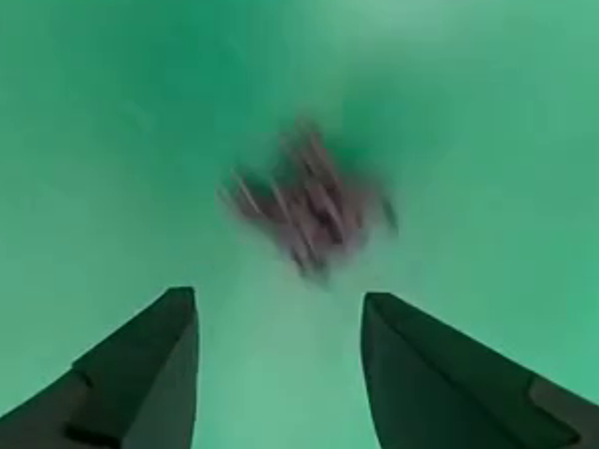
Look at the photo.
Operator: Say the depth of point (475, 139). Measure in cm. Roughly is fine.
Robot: 12 cm.
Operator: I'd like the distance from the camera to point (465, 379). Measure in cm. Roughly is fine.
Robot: 7 cm.
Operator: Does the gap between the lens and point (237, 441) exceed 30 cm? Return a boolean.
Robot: False
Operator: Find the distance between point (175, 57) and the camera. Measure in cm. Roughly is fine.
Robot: 11 cm.
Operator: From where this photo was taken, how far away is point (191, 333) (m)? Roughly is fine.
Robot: 0.09 m.
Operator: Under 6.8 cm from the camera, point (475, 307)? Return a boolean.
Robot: False
